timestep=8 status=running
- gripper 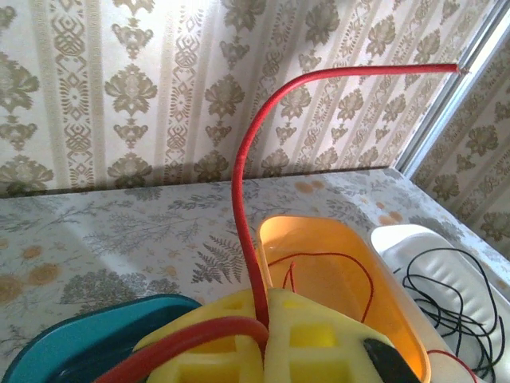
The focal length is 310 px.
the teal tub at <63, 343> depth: 0.262 m
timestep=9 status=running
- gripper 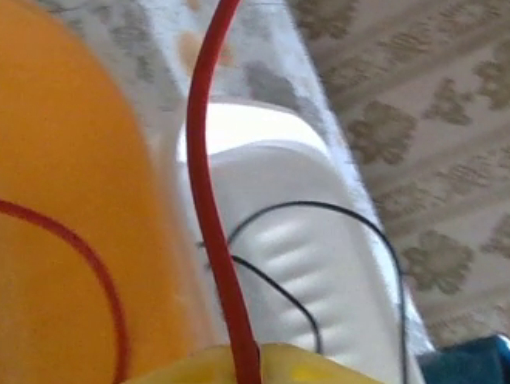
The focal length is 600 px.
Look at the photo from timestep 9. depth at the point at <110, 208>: 0.188 m
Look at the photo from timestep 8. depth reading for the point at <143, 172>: 0.518 m
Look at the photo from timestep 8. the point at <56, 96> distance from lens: 0.391 m
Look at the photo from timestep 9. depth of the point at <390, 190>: 0.618 m
